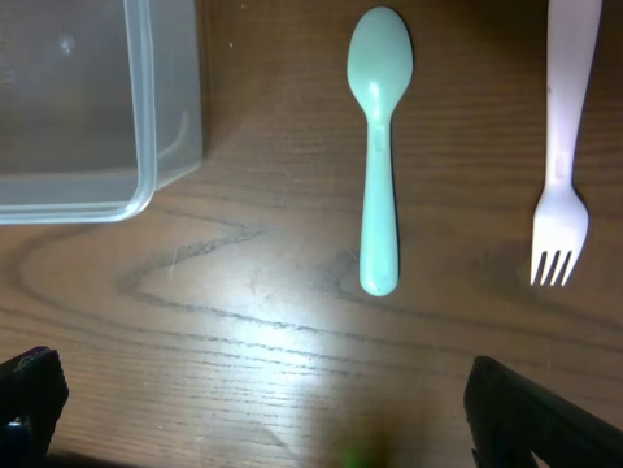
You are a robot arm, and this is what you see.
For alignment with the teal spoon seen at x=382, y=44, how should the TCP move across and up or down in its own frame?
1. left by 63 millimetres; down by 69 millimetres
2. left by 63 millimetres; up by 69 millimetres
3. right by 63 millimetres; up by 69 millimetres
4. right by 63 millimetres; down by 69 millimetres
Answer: 3. right by 63 millimetres; up by 69 millimetres
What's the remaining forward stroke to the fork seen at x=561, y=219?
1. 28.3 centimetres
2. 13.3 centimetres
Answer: 2. 13.3 centimetres
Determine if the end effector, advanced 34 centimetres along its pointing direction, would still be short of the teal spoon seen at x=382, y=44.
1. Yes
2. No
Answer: 2. No
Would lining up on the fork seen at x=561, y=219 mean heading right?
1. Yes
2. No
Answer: 1. Yes
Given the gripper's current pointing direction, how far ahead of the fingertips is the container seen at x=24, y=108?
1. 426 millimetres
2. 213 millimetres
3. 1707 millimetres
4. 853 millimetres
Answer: 2. 213 millimetres
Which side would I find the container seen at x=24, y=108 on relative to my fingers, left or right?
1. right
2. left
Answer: 2. left
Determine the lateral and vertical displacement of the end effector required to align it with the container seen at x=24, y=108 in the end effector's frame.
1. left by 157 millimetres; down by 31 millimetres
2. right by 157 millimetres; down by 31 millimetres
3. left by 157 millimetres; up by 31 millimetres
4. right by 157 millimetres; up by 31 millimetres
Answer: 3. left by 157 millimetres; up by 31 millimetres
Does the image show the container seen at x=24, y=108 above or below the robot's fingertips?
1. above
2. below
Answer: 1. above
